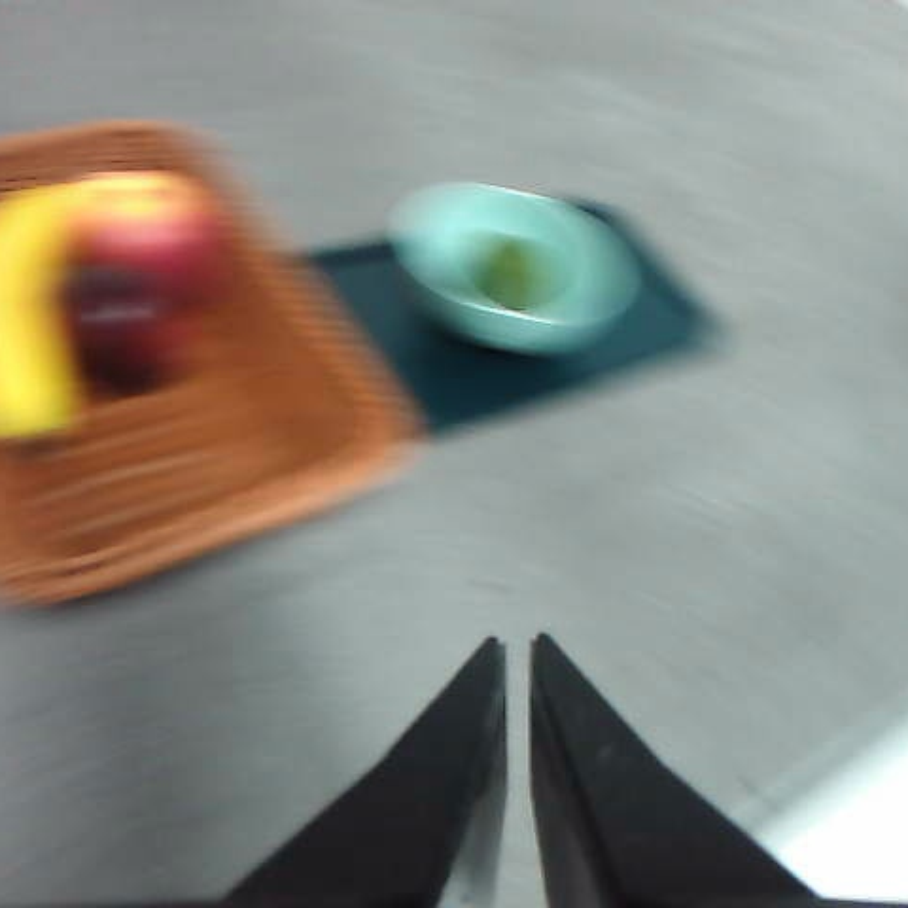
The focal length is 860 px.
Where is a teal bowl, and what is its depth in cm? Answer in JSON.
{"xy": [443, 226], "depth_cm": 53.4}
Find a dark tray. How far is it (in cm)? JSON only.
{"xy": [460, 383], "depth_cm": 51.7}
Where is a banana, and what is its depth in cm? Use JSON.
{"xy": [2, 341], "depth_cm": 41.1}
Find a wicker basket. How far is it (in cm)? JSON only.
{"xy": [288, 417], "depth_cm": 46.8}
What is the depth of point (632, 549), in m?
0.469
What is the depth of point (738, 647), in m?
0.444
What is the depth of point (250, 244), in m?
0.475
